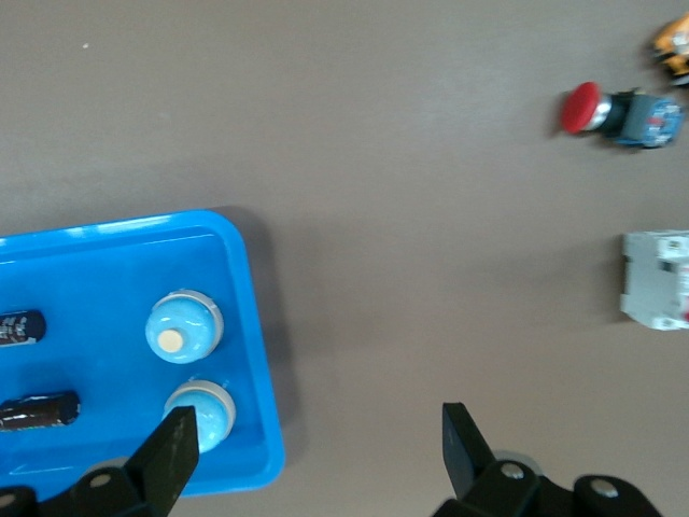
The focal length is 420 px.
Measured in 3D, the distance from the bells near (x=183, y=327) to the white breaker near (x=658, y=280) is 38.3 cm.
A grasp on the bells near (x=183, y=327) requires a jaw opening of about 6.2 cm.
